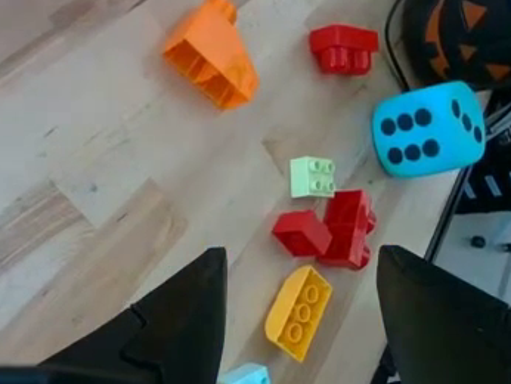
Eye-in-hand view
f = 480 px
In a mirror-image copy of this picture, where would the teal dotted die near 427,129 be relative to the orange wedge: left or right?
left
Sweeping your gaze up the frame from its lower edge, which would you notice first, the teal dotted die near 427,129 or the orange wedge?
the teal dotted die
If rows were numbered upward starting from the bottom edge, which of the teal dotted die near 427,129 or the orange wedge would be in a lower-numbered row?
the teal dotted die
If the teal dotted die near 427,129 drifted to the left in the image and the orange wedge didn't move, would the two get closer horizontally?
yes
